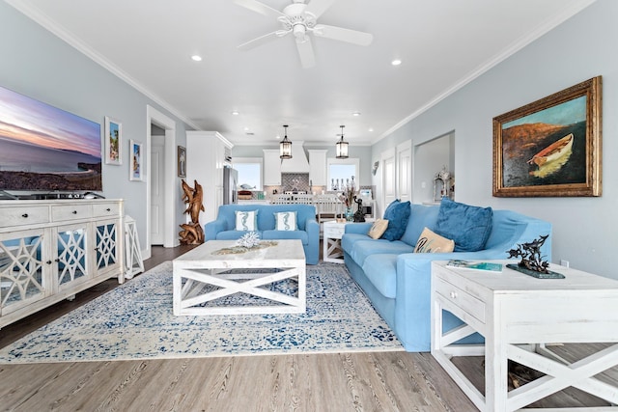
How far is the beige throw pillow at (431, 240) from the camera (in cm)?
232.1
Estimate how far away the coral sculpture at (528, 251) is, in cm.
155.2
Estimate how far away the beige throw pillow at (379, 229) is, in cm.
367.6
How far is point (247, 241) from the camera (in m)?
3.083
